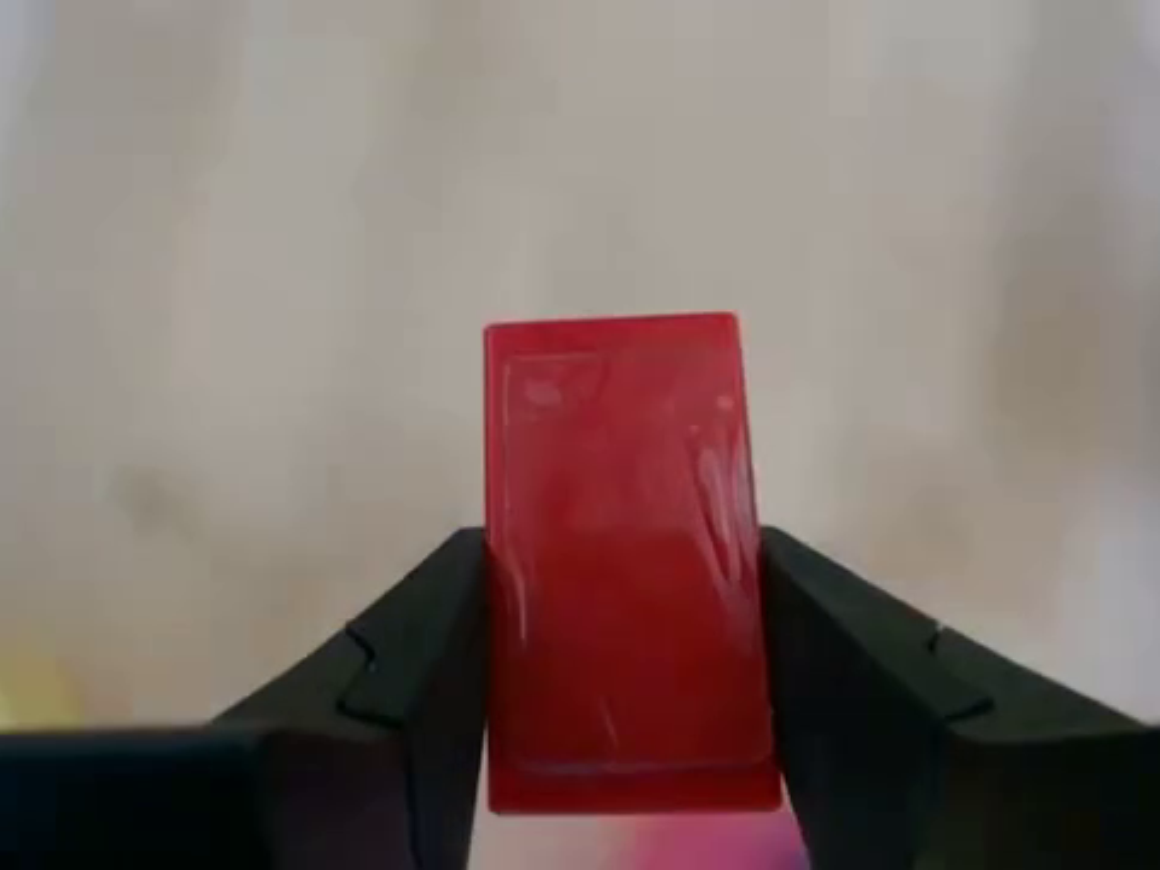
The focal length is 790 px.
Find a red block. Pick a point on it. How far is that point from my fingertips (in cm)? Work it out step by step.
Where the fingertips would meet: at (631, 565), depth ≈ 10.9 cm
Red block: at (631, 721), depth ≈ 8.9 cm
Ahead = object depth − fingertip depth = 8.9 − 10.9 = -2.0 cm
Right of the fingertips ≈ -0.2 cm
Down from the fingertips ≈ 1.4 cm
Total distance = √(ahead² + right² + down²) = √((-2.0)² + (-0.2)² + 1.4²) = 2.4 cm
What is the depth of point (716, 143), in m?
0.232
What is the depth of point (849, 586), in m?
0.085
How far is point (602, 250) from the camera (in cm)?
22.3
